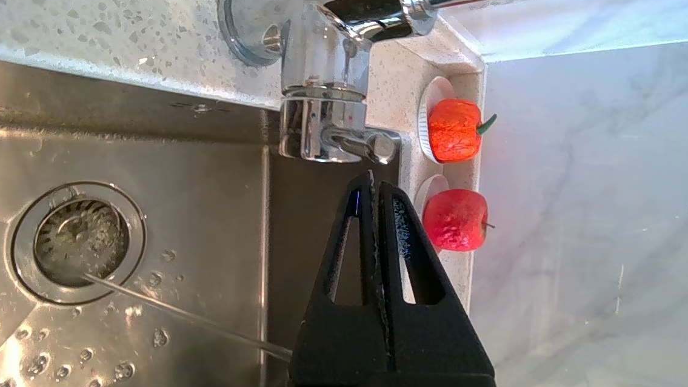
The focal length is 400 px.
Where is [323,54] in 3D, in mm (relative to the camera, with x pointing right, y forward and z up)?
(-11, 210, 73)

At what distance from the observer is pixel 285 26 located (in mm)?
225

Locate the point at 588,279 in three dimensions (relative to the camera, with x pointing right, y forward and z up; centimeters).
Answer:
(29.8, 48.5, -10.5)

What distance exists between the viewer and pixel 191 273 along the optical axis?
47.4cm

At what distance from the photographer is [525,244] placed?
0.522 meters

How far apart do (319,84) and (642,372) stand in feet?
1.669

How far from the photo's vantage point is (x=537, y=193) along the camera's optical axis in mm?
514

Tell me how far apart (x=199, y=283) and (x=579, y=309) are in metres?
0.473

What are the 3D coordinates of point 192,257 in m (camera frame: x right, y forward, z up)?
(-0.185, 0.474, -0.078)

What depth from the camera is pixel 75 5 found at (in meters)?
0.168

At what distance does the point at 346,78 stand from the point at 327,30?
0.027 meters

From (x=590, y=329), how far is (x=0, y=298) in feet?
2.026

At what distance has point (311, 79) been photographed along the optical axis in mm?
210

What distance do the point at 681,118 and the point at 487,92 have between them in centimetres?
21.2

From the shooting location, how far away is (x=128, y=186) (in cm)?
41.1

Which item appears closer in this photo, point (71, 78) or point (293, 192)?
point (71, 78)

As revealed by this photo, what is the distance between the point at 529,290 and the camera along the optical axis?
52.0 cm

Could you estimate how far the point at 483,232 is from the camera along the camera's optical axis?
1.608 feet

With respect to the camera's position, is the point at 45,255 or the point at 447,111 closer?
the point at 45,255

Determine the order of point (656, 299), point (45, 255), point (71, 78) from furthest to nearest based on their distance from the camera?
point (656, 299), point (45, 255), point (71, 78)

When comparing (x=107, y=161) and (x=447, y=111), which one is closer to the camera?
(x=107, y=161)

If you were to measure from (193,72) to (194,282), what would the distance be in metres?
0.327

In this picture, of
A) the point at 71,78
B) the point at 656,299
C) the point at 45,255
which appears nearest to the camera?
the point at 71,78
